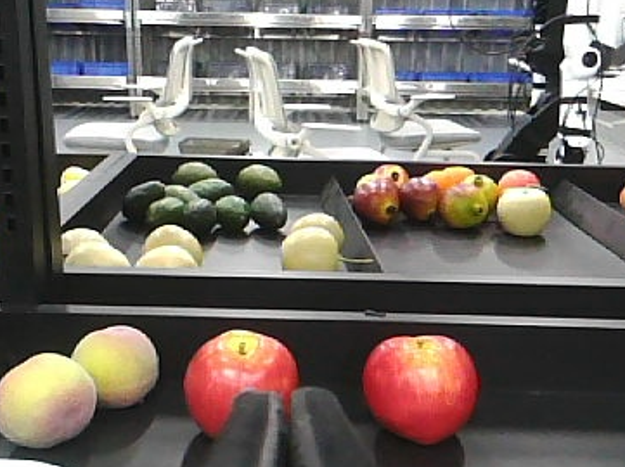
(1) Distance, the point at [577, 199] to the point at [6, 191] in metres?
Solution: 1.000 meters.
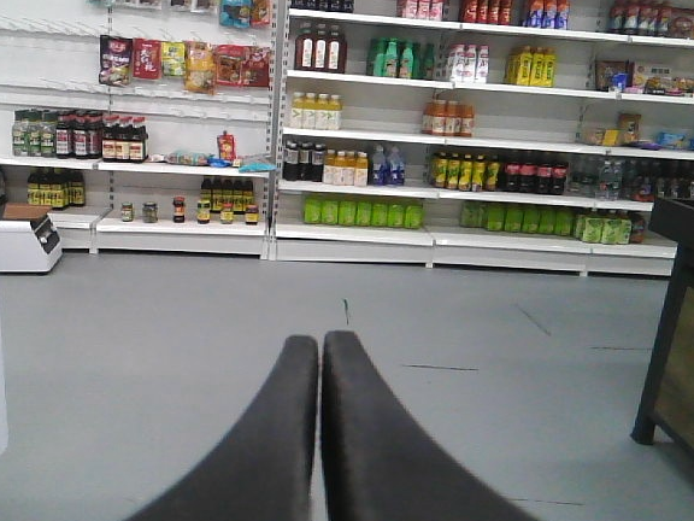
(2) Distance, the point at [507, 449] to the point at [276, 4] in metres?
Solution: 2.474 meters.
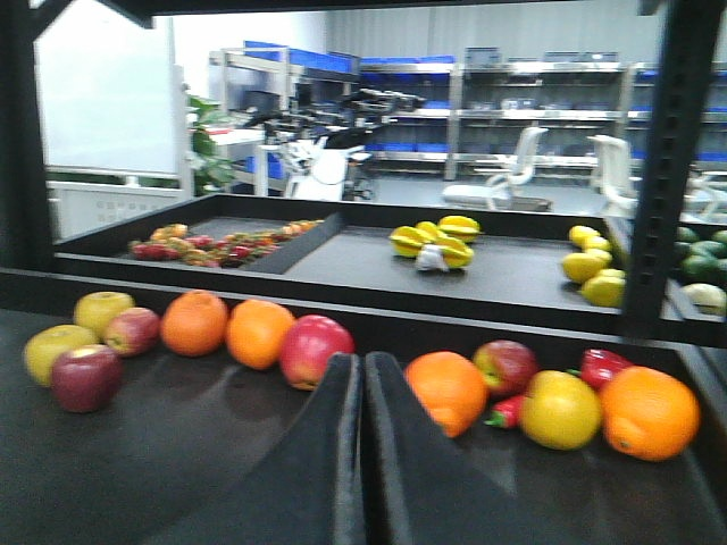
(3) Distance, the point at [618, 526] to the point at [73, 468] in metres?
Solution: 0.522 meters.
